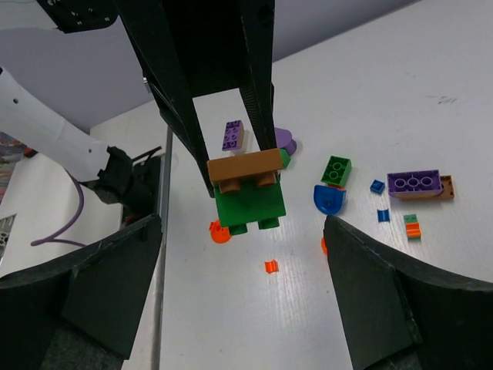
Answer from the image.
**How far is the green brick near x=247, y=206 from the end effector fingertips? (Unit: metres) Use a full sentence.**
The green brick near x=247, y=206 lies roughly 0.012 metres from the fingertips.

